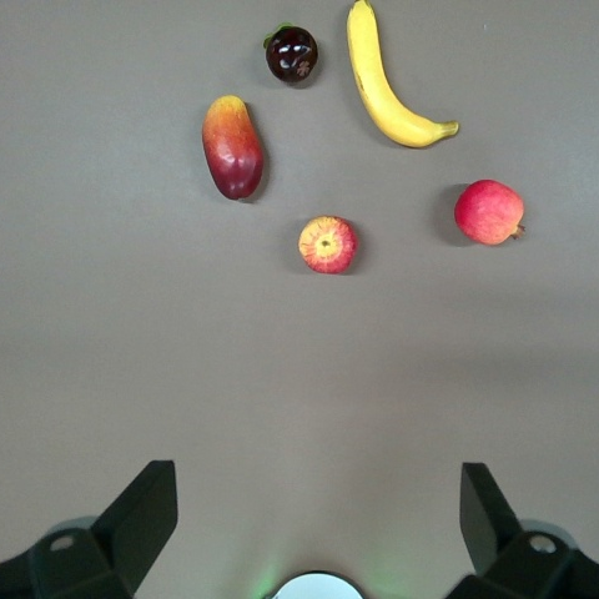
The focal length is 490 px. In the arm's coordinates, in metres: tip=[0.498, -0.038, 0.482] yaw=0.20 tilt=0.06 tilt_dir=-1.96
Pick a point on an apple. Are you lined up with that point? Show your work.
Apple: pixel (328, 242)
Spot straight below the gripper: (353, 300)
Error right in the image ≈ -0.026 m
Error up in the image ≈ 0.078 m
Image right, in the arm's axes = (cos(yaw), sin(yaw)) = (cos(0.20), sin(0.20)) = (0.980, 0.199)
Image up, in the arm's axes = (-sin(yaw), cos(yaw)) = (-0.199, 0.980)
Move = error right × image right + error up × image up = -0.026 × (0.980, 0.199) + 0.078 × (-0.199, 0.980) = (-0.041, 0.071) m
Target = tip + move = (0.498, -0.038) + (-0.041, 0.071) = (0.457, 0.033) m
Distance to move = √((-0.041)² + 0.071²) = 0.082 m
Lined up (within 0.02 m)? 0.082 ≥ 0.02, so no
